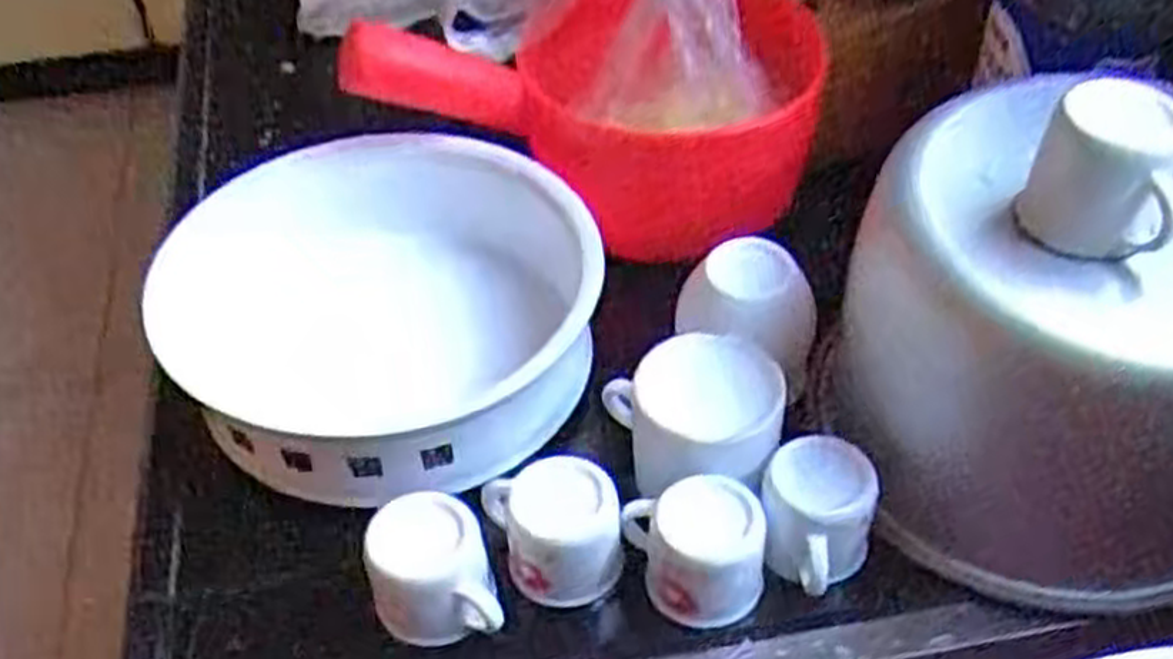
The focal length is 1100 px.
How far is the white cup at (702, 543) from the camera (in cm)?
49.7
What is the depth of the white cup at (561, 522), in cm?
50.3
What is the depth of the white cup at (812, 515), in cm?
49.9
